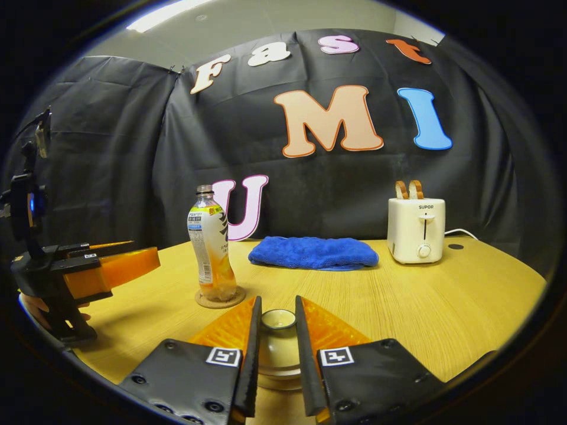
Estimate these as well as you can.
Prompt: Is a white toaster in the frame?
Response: Yes.

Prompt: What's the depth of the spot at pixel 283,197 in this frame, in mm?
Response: Maybe 735 mm.

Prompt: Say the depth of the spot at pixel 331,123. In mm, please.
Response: It's about 614 mm away.

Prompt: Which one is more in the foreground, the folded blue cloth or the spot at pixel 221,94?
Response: The folded blue cloth is in front.

